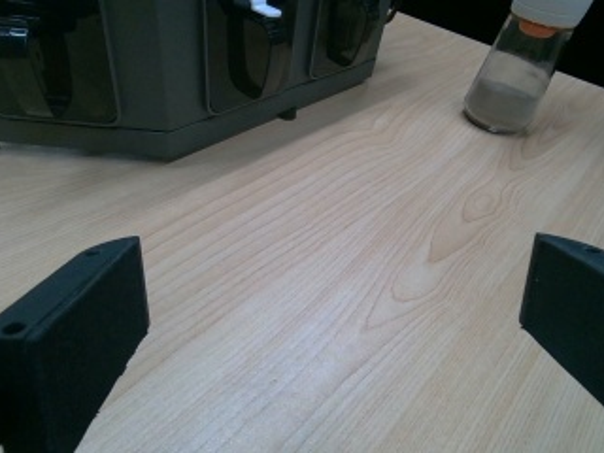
the jar at pixel x=521, y=65 distance from lens (inches): 13.7
point x=591, y=429 distance from lens (inches): 7.3
point x=168, y=97 distance from lens (inches): 10.2
point x=74, y=225 distance from lens (inches): 9.4
